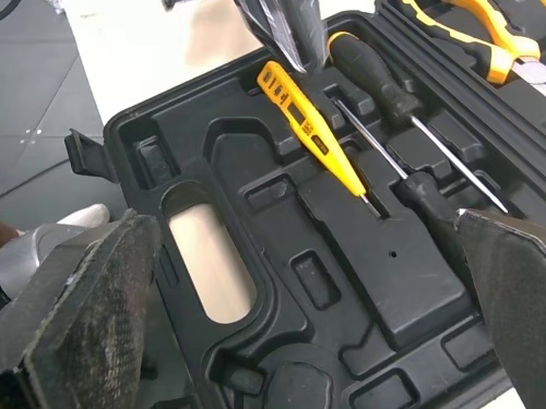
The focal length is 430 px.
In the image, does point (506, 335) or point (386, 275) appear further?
point (386, 275)

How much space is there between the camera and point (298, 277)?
21.6 centimetres

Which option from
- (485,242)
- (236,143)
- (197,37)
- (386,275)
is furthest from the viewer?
(197,37)

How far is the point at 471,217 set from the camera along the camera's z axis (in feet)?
0.315

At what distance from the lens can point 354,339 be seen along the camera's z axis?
19.5 centimetres

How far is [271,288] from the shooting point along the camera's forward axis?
202 mm

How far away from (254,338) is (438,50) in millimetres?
199

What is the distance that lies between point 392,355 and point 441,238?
0.059 m

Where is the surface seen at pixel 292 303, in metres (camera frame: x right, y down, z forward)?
(0.009, 0.046, 0.203)

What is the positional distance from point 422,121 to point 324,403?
159mm

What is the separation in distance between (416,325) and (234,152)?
0.142 meters

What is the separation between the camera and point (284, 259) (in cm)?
22.1

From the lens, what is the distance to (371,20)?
0.923 ft

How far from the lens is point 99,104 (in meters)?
0.325

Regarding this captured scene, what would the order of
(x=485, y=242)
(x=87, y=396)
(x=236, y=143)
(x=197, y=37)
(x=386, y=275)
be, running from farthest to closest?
1. (x=197, y=37)
2. (x=236, y=143)
3. (x=386, y=275)
4. (x=485, y=242)
5. (x=87, y=396)

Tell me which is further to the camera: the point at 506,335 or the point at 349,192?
the point at 349,192

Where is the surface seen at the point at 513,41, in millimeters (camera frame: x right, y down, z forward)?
(144, -97, 248)

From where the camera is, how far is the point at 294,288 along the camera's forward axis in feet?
0.697

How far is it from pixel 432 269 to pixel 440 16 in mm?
181

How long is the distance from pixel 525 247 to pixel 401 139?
170 mm

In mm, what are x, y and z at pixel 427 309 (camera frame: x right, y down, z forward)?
(68, 46, 190)

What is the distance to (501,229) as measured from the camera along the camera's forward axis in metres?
0.082

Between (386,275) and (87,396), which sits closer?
(87,396)
